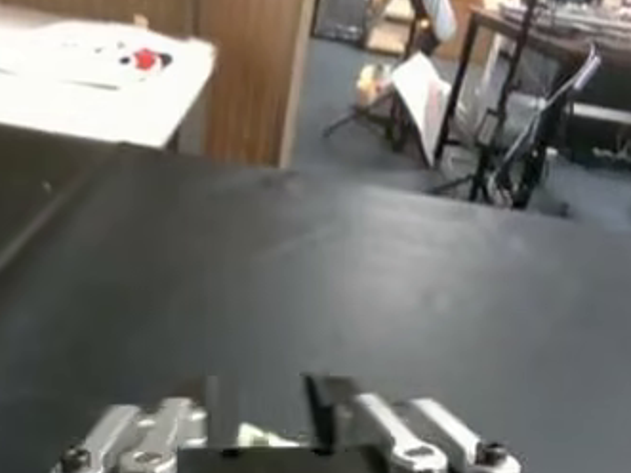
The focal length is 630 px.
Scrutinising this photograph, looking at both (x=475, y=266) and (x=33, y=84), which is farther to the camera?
(x=33, y=84)

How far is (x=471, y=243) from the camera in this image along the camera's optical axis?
18.63 inches

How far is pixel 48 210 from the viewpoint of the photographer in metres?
0.40

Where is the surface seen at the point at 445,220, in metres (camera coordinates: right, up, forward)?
(0.099, 0.012, 0.503)

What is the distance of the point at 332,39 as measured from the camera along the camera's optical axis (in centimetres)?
615.2

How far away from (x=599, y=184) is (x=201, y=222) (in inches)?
134.35

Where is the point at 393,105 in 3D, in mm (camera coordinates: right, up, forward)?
(410, 703, 3457)

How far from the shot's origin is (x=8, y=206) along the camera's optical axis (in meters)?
0.39

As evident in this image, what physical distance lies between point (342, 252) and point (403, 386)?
0.13 metres

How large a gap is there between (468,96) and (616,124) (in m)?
0.93

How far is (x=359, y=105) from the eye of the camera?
12.708 ft

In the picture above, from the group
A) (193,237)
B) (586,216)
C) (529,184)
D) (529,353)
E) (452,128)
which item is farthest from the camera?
(452,128)

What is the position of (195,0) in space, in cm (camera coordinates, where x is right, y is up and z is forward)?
(-25.1, 48.8, 128.1)

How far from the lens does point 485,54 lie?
3.98 m

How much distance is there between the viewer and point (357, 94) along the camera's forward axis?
13.412ft

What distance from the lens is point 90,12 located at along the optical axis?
1.23m

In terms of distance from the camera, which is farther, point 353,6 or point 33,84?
point 353,6

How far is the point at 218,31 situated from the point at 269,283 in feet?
2.99

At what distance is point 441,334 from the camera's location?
0.36 m

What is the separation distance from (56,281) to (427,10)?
11.962ft

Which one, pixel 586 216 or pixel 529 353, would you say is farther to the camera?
pixel 586 216

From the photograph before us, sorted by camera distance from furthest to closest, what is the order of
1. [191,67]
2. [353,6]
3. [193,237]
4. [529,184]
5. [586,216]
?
1. [353,6]
2. [586,216]
3. [529,184]
4. [191,67]
5. [193,237]

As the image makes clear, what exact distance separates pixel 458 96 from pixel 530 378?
307.6cm
